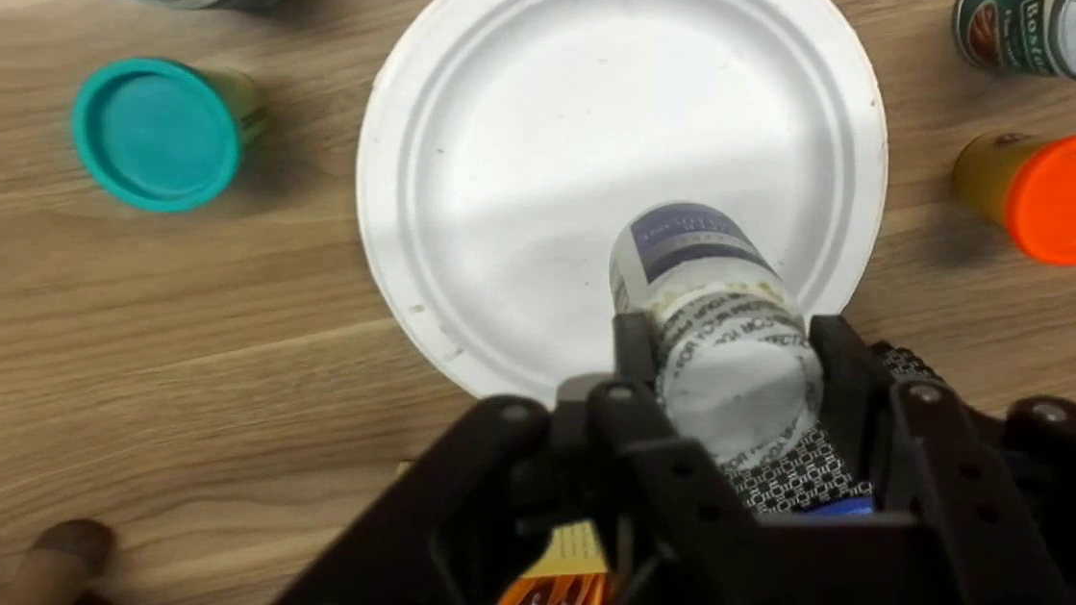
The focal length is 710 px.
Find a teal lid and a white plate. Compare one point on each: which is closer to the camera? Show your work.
Teal lid: at (158, 137), depth ≈ 23.6 cm
White plate: at (632, 72), depth ≈ 29.1 cm
Comparison: 23.6 < 29.1
Closer to the camera: teal lid
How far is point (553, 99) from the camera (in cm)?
29.2
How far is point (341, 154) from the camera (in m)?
0.29
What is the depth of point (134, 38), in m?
0.27
